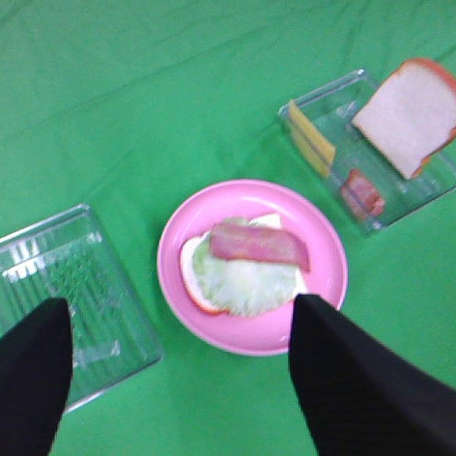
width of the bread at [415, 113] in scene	11.3 cm.
